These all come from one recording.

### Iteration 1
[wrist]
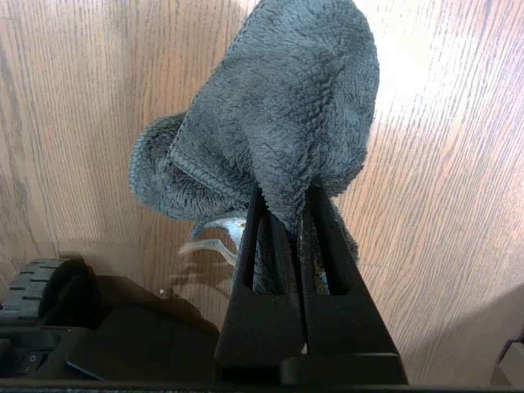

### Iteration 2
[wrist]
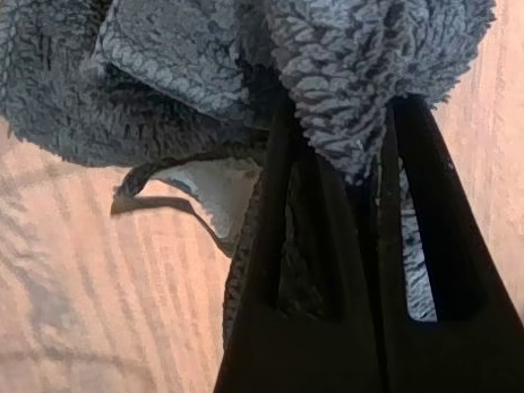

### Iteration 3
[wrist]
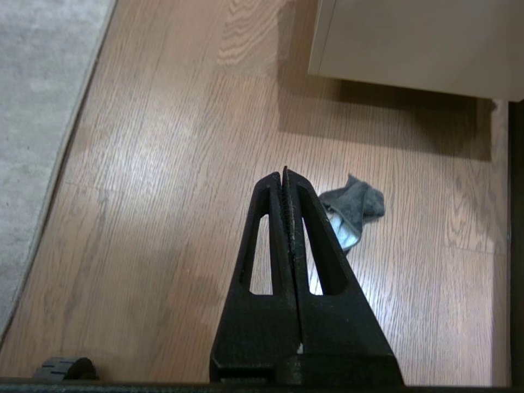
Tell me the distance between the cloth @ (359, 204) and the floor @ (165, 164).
38.6 centimetres
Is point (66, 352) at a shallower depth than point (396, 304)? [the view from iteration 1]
Yes
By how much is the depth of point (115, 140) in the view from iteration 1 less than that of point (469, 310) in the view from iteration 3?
17.9 centimetres
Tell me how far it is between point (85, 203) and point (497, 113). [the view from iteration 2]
22.8 centimetres
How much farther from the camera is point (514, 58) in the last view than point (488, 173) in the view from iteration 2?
10.0 centimetres
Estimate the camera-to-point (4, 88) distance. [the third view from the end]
43.5 centimetres
